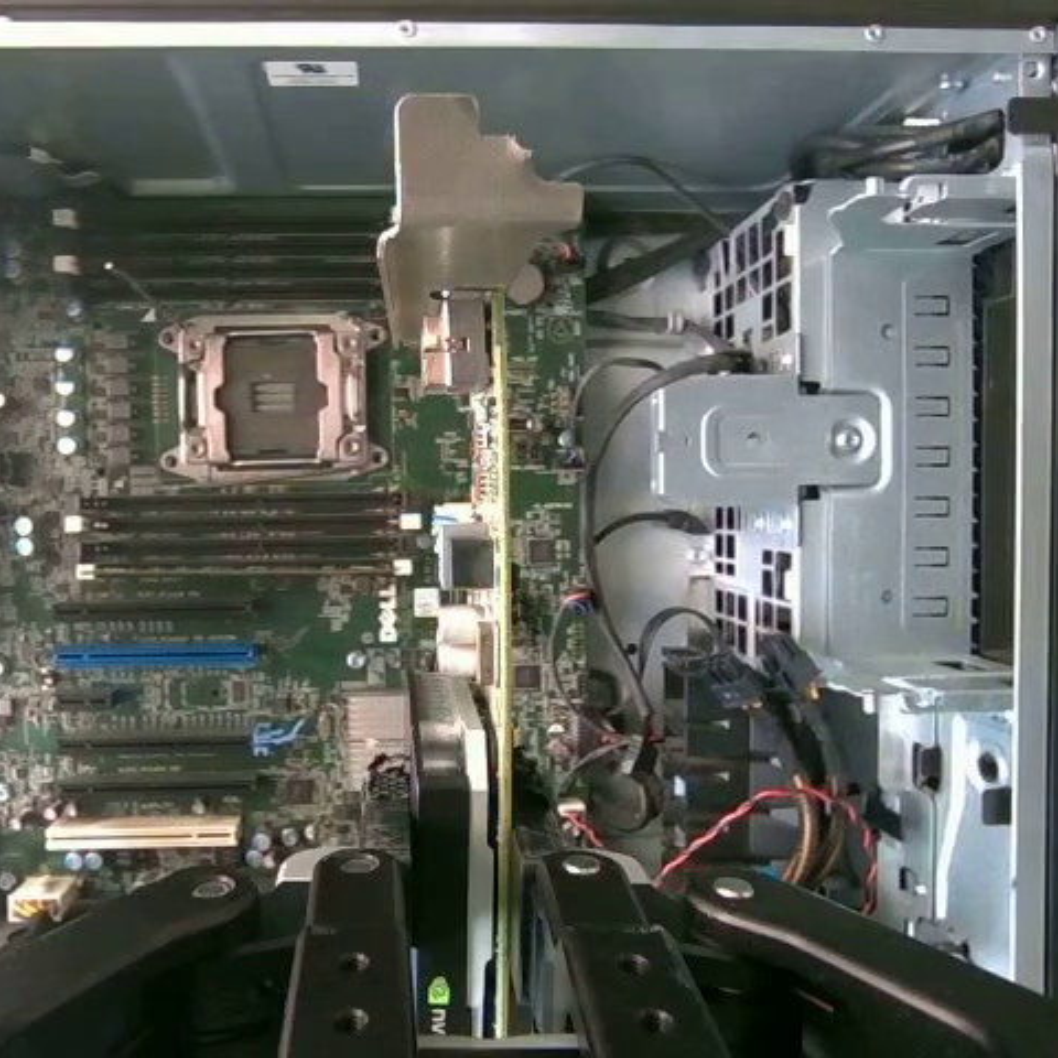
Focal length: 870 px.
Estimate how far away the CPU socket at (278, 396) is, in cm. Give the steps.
Real size ≈ 8.3 cm
Endpoints: (180, 399), (365, 395)
Apparent size = sqrt((365 - 180)^2 + (399 - 395)^2) = 185 px
Distance from the camera = focal length * real size / apparent size = 870 * 8.3 / 185 = 39.0 cm
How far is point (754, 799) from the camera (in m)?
0.304
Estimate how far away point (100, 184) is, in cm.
38.0
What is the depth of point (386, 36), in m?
0.248
